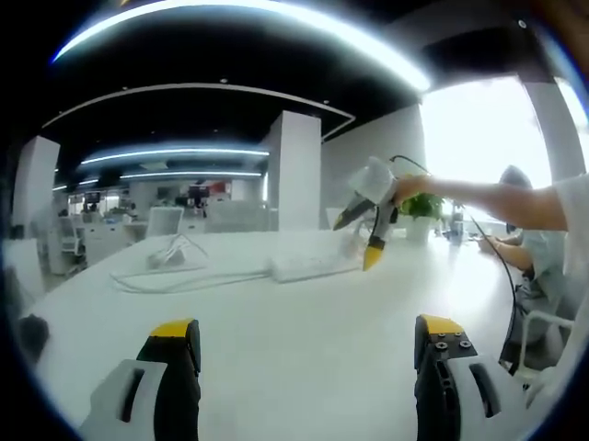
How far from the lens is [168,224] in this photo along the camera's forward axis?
1496mm

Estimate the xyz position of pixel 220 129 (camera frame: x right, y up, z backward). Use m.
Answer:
(-1.587, 1.961, -3.104)

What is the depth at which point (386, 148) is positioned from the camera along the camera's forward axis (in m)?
2.475

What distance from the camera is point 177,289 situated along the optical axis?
0.843 feet

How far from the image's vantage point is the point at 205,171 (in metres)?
4.134

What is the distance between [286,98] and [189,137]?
224.6 cm

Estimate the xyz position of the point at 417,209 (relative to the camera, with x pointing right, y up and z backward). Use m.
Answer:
(0.549, 0.110, -0.822)

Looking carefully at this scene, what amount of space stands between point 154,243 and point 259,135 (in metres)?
3.544

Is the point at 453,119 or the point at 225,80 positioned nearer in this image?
the point at 453,119

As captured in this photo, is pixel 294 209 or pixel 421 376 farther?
pixel 294 209

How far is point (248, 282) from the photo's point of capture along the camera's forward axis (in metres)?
0.328

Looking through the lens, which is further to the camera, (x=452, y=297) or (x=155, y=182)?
(x=155, y=182)

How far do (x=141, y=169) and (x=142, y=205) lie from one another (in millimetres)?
903

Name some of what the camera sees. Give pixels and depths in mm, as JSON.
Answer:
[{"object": "power strip", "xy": [308, 266], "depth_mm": 362}]

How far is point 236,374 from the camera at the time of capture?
0.388ft

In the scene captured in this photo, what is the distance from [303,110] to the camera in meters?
2.713

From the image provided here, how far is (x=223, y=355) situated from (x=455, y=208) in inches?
40.16

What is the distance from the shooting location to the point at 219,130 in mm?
3124
